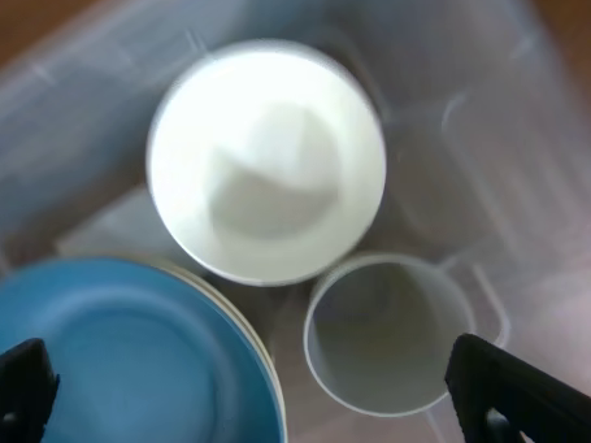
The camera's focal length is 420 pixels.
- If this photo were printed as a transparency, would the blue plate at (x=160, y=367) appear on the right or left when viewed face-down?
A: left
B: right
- B
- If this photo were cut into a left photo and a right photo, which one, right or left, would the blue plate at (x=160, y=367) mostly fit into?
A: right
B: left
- B
